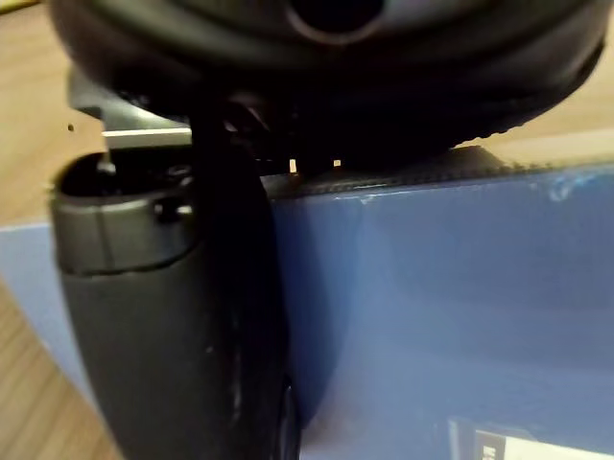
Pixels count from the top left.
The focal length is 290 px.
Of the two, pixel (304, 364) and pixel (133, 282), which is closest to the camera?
pixel (133, 282)
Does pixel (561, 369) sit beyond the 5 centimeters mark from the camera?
Yep.
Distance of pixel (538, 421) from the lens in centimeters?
8.6
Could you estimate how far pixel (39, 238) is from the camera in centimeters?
8.7
